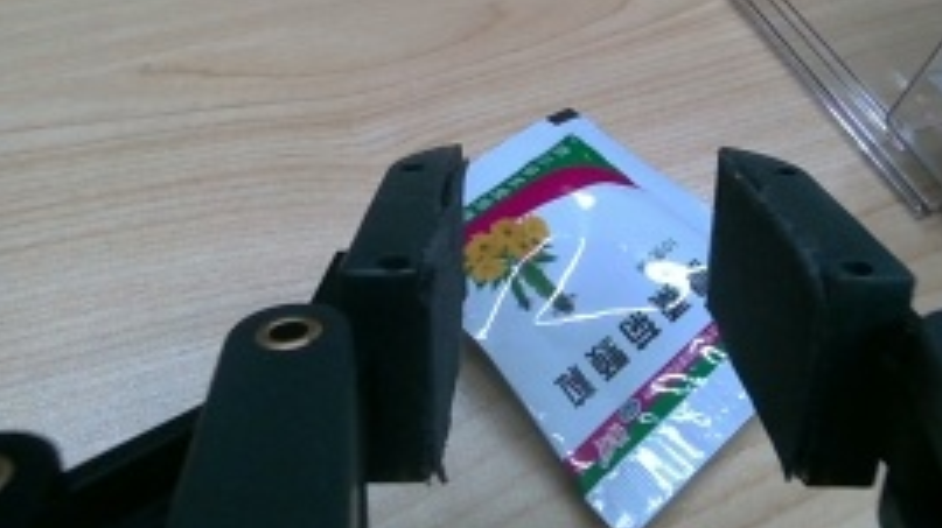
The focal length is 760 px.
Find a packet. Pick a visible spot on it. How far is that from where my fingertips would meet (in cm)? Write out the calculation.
Where the fingertips would meet: pixel (579, 218), depth ≈ 11.4 cm
Packet: pixel (590, 323), depth ≈ 15.4 cm
Ahead = object depth - fingertip depth = 15.4 - 11.4 = 4.0 cm
Right of the fingertips ≈ 0.6 cm
Down from the fingertips ≈ 2.4 cm
Distance = √(ahead² + right² + down²) = √(4.0² + 0.6² + 2.4²) = 4.7 cm
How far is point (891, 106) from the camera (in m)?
0.213
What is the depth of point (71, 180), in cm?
17.0
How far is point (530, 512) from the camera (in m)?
0.139
